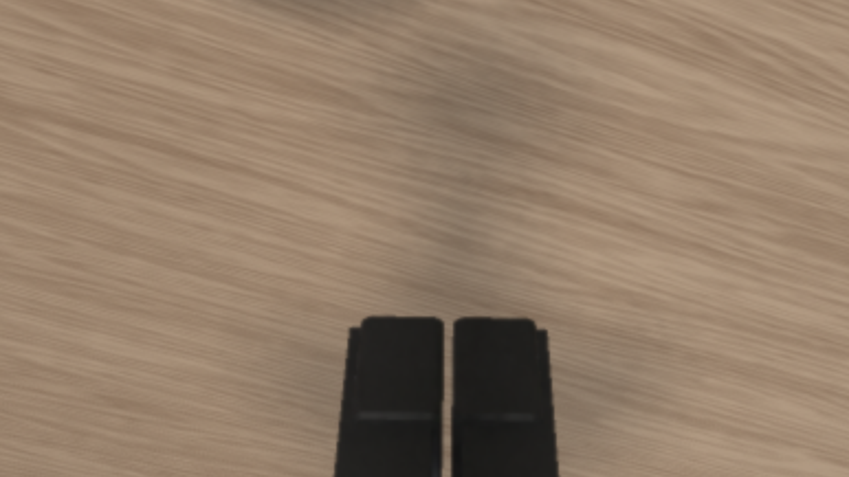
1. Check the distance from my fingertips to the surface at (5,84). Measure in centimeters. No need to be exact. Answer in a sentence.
The gap between the jaw tips and the surface at (5,84) is about 25 centimetres.
